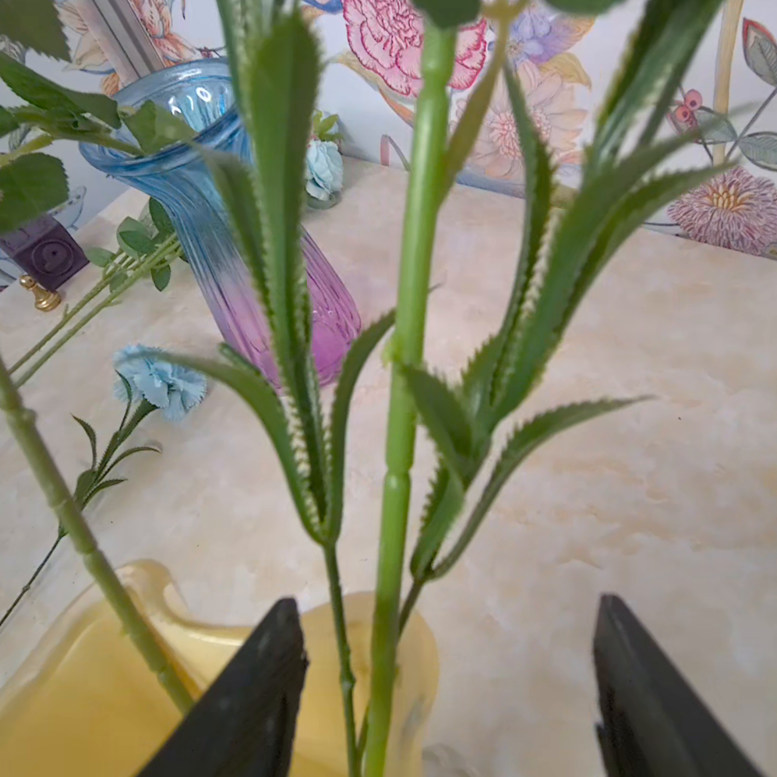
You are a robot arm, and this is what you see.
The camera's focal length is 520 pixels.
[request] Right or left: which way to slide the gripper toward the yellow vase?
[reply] Left
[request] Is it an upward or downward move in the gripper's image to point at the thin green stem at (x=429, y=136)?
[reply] Up
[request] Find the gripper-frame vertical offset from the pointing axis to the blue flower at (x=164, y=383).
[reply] 5.2 inches down
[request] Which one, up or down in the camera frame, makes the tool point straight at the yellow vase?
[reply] Down
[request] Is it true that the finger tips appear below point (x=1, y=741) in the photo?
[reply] No
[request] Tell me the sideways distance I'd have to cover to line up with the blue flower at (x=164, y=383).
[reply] 9.0 inches to the left
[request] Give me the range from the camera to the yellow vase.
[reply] 4.8 inches
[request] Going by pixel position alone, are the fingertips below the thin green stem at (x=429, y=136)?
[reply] Yes
